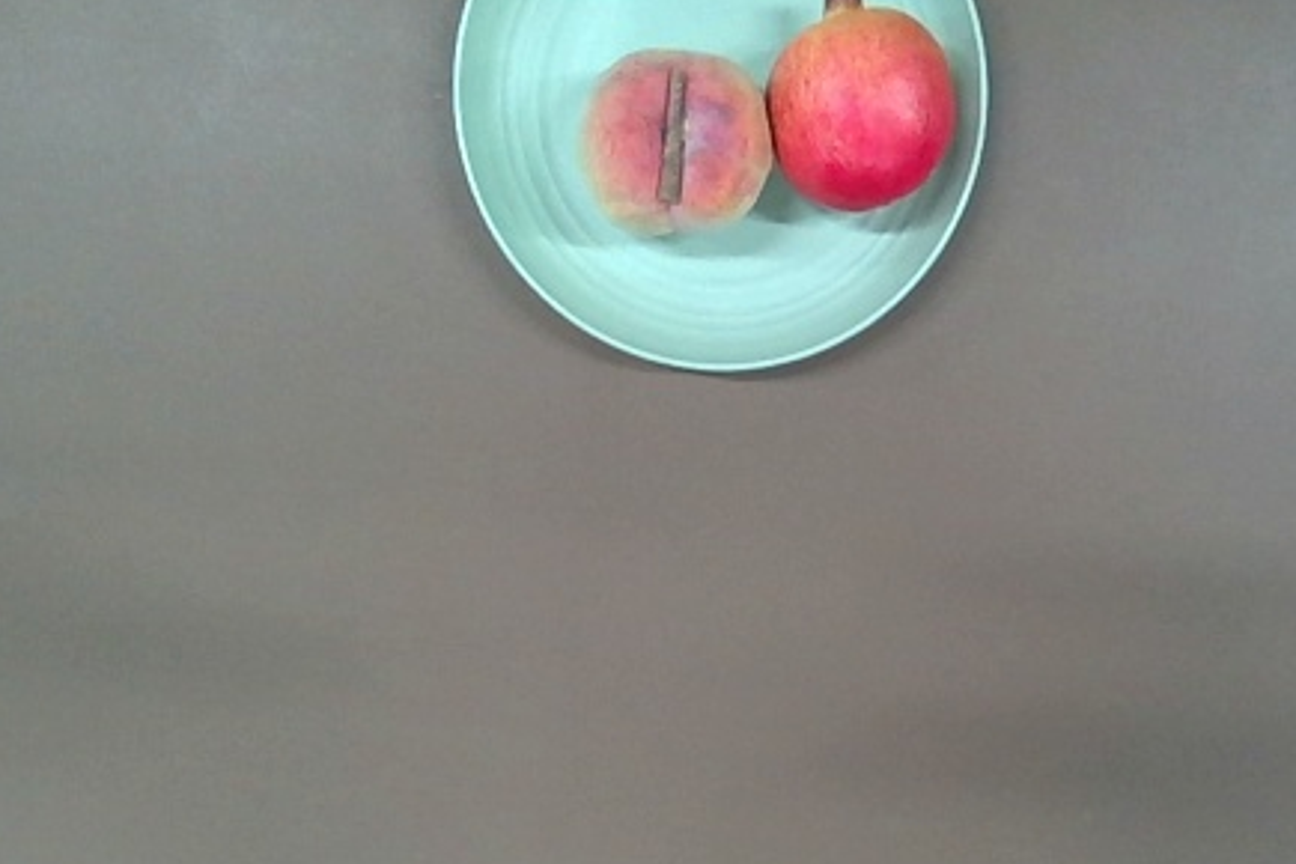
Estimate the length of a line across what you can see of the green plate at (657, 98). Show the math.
Actual size ≈ 22.7 cm
Endpoints: (454, 98), (984, 98)
Size in pixels = 984 − 454 = 530 px
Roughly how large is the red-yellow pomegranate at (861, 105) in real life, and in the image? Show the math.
Actual size ≈ 7.7 cm
Endpoints: (805, 191), (917, 22)
Size in pixels = √((917 − 805)² + (191 − 22)²) = 203 px
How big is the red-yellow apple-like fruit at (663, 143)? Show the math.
Actual size ≈ 7.4 cm
Endpoints: (582, 143), (770, 143)
Size in pixels = 770 − 582 = 188 px
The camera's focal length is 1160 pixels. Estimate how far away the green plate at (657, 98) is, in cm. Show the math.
Distance from the camera = focal length × actual size ÷ size in pixels = 1160 × 22.7 ÷ 530 = 49.7 cm
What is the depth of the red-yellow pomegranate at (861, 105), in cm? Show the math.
Distance from the camera = focal length × actual size ÷ size in pixels = 1160 × 7.7 ÷ 203 = 44.0 cm
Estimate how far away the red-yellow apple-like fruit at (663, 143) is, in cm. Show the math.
Distance from the camera = focal length × actual size ÷ size in pixels = 1160 × 7.4 ÷ 188 = 45.7 cm
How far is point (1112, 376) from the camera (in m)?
0.54
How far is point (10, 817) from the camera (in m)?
0.59
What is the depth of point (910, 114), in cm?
45.0
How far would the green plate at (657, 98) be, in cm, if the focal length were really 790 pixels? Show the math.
Distance from the camera = focal length × actual size ÷ size in pixels = 790 × 22.7 ÷ 530 = 33.8 cm
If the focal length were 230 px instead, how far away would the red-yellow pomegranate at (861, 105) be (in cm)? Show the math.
Distance from the camera = focal length × actual size ÷ size in pixels = 230 × 7.7 ÷ 203 = 8.7 cm
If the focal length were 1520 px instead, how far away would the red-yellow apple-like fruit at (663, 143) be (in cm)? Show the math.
Distance from the camera = focal length × actual size ÷ size in pixels = 1520 × 7.4 ÷ 188 = 59.8 cm
